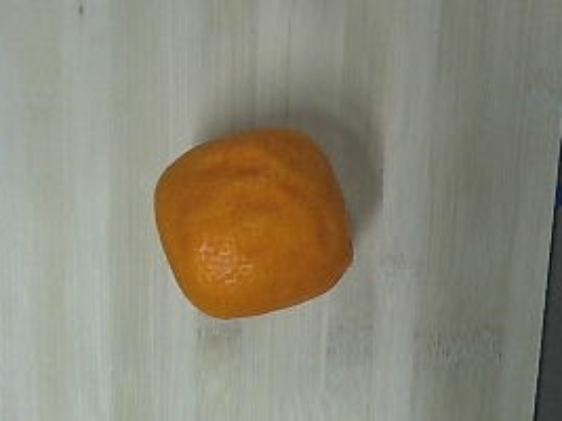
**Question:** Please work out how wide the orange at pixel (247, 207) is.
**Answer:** 2.7 inches

